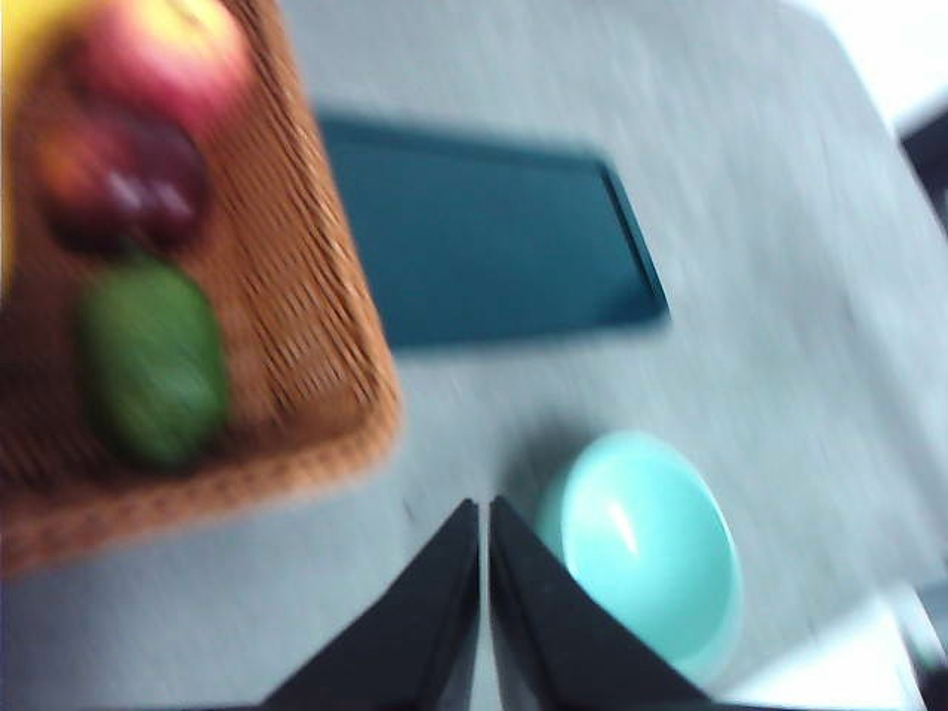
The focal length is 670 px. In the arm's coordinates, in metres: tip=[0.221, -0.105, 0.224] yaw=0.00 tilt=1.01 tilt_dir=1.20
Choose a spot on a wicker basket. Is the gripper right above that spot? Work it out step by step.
Wicker basket: at (314, 415)
Where the gripper would land: (237, 660)
Offset right in the picture ~ 0.008 m
Offset up in the picture ~ 0.098 m
Picture right, in the arm's axes = (cos(yaw), sin(yaw)) = (cos(0.00), sin(0.00)) = (1.000, 0.000)
Picture up, in the arm's axes = (-sin(yaw), cos(yaw)) = (0.000, 1.000)
Move = offset right * picture right + offset up * picture up = 0.008 * (1.000, 0.000) + 0.098 * (0.000, 1.000) = (0.008, 0.098) m
Target = tip + move = (0.221, -0.105) + (0.008, 0.098) = (0.229, -0.007) m
Length of the move = sqrt(0.008**2 + 0.098**2) = 0.098 m
Lined up (within 0.02 m)? 0.098 >= 0.02, so no
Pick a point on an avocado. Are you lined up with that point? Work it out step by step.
Avocado: at (150, 344)
Where the gripper would land: (237, 660)
Offset right in the picture ~ -0.063 m
Offset up in the picture ~ 0.094 m
Picture right, in the arm's axes = (cos(yaw), sin(yaw)) = (cos(0.00), sin(0.00)) = (1.000, 0.000)
Picture up, in the arm's axes = (-sin(yaw), cos(yaw)) = (0.000, 1.000)
Move = offset right * picture right + offset up * picture up = -0.063 * (1.000, 0.000) + 0.094 * (0.000, 1.000) = (-0.063, 0.094) m
Target = tip + move = (0.221, -0.105) + (-0.063, 0.094) = (0.158, -0.011) m
Length of the move = sqrt((-0.063)**2 + 0.094**2) = 0.113 m
Lined up (within 0.02 m)? 0.113 >= 0.02, so no
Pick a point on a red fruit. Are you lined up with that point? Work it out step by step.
Red fruit: at (120, 174)
Where the gripper would land: (237, 660)
Offset right in the picture ~ -0.090 m
Offset up in the picture ~ 0.158 m
Picture right, in the arm's axes = (cos(yaw), sin(yaw)) = (cos(0.00), sin(0.00)) = (1.000, 0.000)
Picture up, in the arm's axes = (-sin(yaw), cos(yaw)) = (0.000, 1.000)
Move = offset right * picture right + offset up * picture up = -0.090 * (1.000, 0.000) + 0.158 * (0.000, 1.000) = (-0.090, 0.158) m
Target = tip + move = (0.221, -0.105) + (-0.090, 0.158) = (0.131, 0.053) m
Length of the move = sqrt((-0.090)**2 + 0.158**2) = 0.182 m
Lined up (within 0.02 m)? 0.182 >= 0.02, so no
